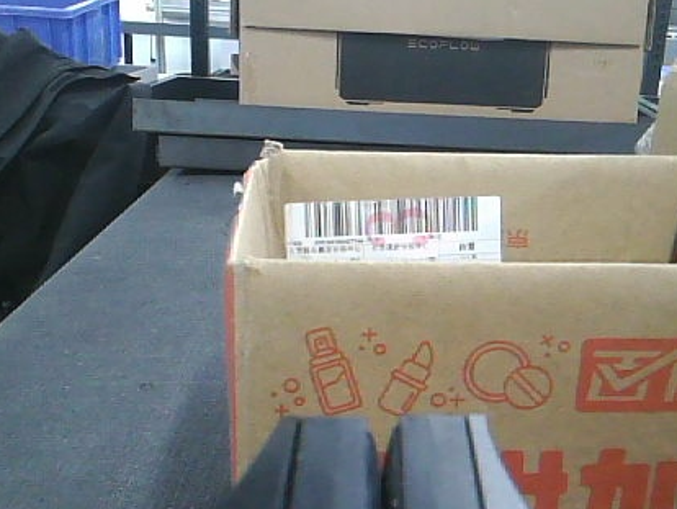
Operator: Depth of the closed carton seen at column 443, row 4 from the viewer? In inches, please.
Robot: about 37.0 inches
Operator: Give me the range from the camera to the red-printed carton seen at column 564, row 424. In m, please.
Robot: about 0.224 metres
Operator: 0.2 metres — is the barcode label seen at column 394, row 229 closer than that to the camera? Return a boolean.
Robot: false
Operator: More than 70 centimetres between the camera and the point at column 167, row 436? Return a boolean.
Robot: false
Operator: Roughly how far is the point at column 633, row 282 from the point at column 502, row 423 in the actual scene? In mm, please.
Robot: about 54 millimetres
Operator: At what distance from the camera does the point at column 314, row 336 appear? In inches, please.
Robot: about 8.7 inches
